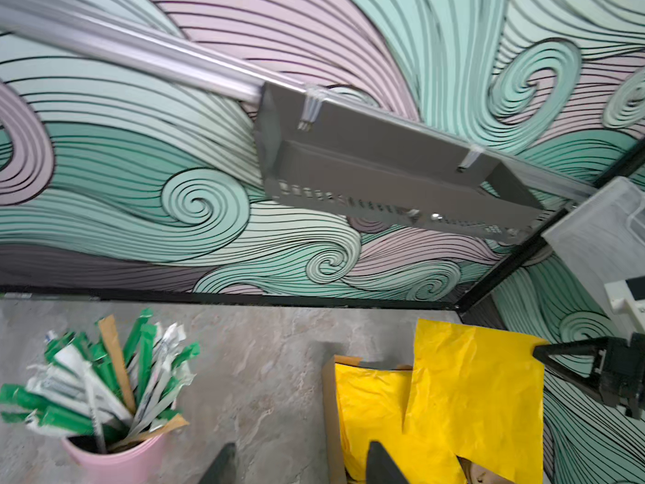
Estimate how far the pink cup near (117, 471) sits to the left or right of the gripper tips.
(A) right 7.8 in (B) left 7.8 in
B

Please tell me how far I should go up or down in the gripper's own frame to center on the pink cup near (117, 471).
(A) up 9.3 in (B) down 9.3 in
B

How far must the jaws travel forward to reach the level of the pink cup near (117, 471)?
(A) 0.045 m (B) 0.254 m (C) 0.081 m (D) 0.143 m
D

